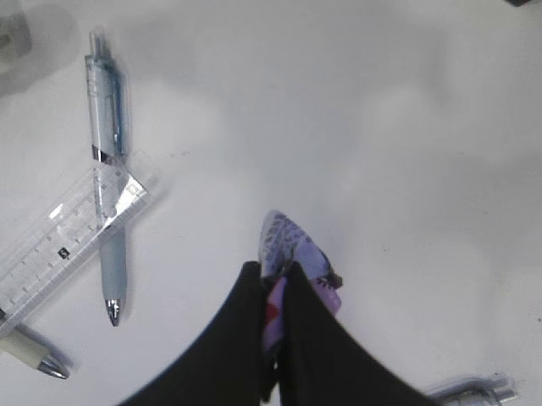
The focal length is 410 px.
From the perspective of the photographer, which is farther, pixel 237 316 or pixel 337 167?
pixel 337 167

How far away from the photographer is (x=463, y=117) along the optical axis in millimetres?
202

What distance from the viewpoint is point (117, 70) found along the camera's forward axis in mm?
210

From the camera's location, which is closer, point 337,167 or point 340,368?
point 340,368

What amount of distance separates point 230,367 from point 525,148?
191mm

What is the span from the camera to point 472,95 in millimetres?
200

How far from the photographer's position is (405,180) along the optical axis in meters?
0.209

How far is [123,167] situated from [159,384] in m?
0.162

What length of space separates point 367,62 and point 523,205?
0.105 m

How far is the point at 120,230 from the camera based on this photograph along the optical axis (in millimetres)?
218

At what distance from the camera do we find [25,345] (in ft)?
0.753

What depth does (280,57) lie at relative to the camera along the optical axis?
0.669 ft

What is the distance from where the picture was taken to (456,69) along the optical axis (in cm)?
19.9

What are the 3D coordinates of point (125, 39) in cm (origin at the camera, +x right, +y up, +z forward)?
(-7.3, 7.3, 20.8)

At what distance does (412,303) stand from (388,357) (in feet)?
0.107

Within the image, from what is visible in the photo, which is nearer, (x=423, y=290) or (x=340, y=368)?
(x=340, y=368)

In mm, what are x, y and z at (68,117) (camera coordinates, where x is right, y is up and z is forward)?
(-105, 36, 215)
